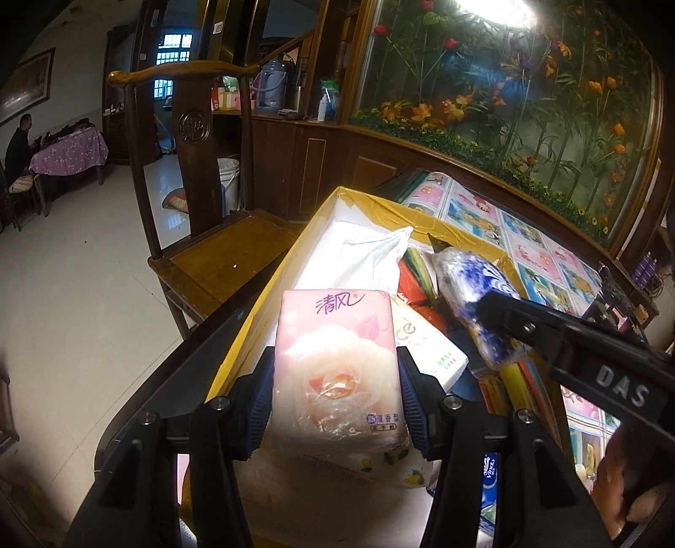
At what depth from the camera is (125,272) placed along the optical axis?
1.16 m

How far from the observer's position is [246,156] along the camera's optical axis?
0.72 metres

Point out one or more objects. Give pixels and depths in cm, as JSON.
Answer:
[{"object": "pink tissue pack", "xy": [338, 371], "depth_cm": 10.1}, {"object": "yellow-rimmed box", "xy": [270, 291], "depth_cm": 15.2}]

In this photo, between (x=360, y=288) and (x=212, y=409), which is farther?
(x=360, y=288)

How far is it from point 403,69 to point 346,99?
37.1 centimetres

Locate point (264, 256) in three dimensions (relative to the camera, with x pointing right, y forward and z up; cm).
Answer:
(-19.8, 68.5, 7.6)

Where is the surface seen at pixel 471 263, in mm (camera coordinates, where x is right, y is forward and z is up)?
(86, 149, 13)

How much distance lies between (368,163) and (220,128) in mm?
1191

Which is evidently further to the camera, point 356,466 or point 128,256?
point 128,256

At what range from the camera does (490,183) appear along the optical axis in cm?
108.4

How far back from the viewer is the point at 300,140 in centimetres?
128.1

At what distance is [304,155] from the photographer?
1.35m

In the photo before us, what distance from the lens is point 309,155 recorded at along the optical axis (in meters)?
1.36

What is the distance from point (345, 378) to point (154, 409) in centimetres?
13.9

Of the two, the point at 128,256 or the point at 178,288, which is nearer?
the point at 178,288

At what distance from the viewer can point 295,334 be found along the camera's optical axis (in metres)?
0.11

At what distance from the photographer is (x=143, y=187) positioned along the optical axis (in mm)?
461

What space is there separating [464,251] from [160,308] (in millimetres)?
1310
